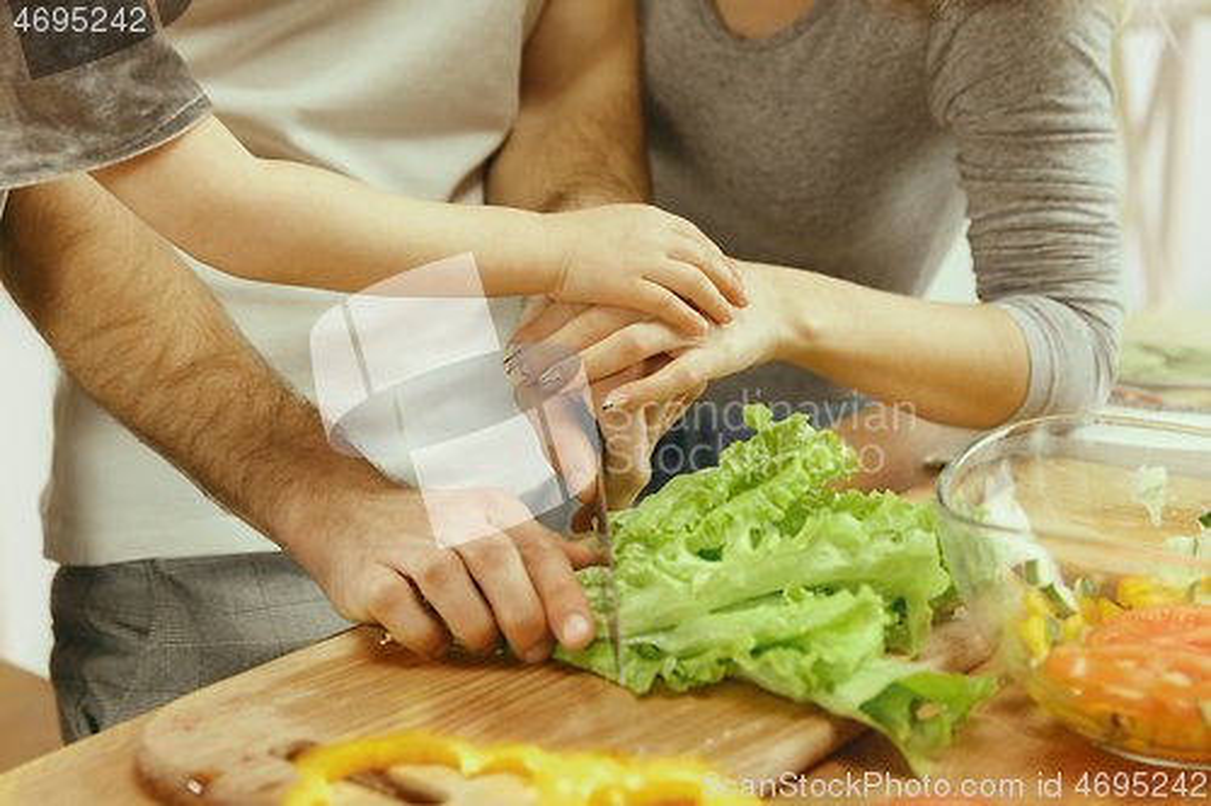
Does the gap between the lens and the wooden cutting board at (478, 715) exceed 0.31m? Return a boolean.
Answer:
true
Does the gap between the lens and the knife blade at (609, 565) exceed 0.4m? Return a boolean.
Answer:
true
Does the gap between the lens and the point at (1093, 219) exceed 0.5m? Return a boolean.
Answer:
true
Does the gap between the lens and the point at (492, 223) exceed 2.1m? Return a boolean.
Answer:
false
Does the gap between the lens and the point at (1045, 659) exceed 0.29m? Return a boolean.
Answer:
true
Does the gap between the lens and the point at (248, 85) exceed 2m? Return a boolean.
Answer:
false
